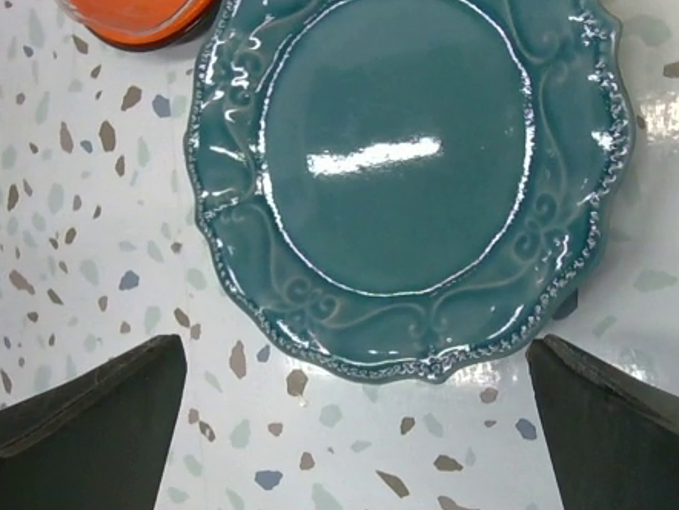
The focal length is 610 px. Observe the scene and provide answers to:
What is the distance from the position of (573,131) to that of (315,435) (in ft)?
0.63

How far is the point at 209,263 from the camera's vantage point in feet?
1.10

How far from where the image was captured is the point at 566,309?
0.24m

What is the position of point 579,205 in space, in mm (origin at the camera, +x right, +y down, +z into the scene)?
(85, -18, 210)

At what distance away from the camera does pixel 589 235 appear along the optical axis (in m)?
0.21

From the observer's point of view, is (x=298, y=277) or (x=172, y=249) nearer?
(x=298, y=277)

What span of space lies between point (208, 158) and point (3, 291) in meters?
0.24

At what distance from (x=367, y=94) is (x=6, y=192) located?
299mm

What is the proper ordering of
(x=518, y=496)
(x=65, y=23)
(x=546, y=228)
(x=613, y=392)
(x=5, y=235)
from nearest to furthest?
(x=613, y=392), (x=546, y=228), (x=518, y=496), (x=65, y=23), (x=5, y=235)

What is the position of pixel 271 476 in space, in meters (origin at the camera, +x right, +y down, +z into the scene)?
(-0.037, 0.121, 0.325)

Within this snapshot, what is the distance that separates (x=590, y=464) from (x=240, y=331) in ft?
0.79

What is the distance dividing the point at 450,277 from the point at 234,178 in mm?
120

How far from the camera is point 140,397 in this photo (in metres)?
0.12

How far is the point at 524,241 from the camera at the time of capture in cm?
22.8

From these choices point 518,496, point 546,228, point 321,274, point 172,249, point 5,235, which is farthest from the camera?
point 5,235

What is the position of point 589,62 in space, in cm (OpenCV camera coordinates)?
(8.5, -6.6, 20.4)

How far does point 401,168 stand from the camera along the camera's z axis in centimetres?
26.2

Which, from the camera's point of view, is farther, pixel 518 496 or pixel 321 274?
pixel 321 274

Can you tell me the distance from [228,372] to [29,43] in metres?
0.26

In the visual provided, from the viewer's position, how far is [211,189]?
0.993ft

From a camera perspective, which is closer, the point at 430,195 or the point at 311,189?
the point at 430,195

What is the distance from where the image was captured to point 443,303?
0.817 ft

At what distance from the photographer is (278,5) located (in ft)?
0.91
